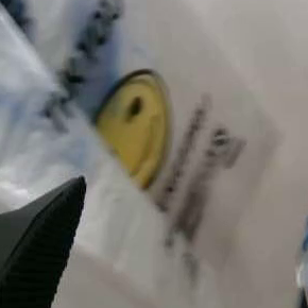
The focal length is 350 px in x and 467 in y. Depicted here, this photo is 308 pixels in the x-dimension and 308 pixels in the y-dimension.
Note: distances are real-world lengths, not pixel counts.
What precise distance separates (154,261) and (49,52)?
0.626ft

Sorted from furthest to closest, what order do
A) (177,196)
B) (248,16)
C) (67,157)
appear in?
1. (248,16)
2. (177,196)
3. (67,157)

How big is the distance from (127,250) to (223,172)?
0.19m

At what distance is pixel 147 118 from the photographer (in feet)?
1.33

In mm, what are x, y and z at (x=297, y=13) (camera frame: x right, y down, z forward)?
(278, -203, 650)

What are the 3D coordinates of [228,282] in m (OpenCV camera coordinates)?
(0.104, 0.133, 0.458)

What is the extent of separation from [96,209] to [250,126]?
0.828 ft

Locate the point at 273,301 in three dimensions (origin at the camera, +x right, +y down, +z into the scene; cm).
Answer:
(18.3, 16.8, 50.0)

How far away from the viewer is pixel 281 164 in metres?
0.56

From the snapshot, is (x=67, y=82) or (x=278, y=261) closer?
(x=67, y=82)

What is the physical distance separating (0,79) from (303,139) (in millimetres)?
490

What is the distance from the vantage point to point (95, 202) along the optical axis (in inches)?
12.54

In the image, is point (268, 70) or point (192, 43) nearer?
point (192, 43)

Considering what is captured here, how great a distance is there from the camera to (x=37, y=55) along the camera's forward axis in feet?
1.20

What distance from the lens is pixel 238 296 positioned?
46.4 cm

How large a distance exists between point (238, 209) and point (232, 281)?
3.01 inches

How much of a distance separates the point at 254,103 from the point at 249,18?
0.15m

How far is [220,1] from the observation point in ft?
1.74

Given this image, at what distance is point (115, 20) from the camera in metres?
0.39

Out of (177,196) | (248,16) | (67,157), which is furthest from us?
(248,16)

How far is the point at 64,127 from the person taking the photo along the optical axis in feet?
1.08

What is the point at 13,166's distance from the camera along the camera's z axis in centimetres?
30.3
